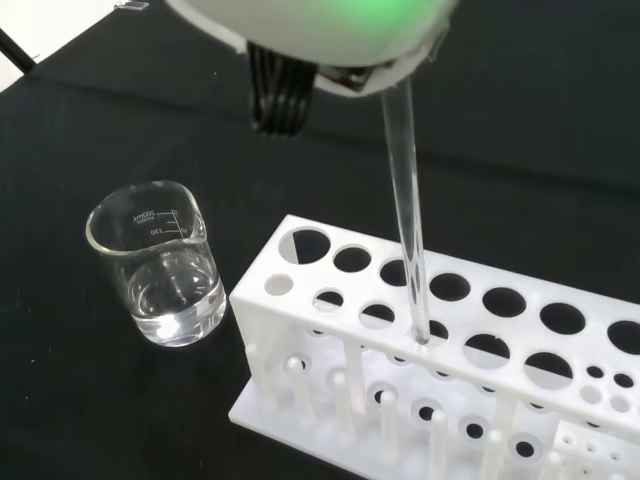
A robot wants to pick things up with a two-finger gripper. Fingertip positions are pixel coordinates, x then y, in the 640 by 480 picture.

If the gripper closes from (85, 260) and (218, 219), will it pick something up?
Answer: Yes

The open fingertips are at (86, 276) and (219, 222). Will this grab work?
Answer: Yes

